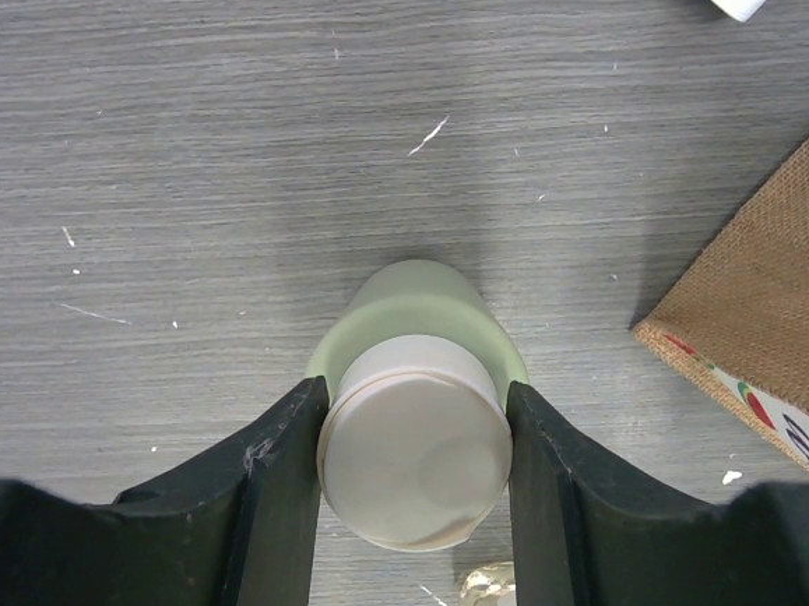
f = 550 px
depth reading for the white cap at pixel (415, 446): 126 mm
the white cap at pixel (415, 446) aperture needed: 45 mm
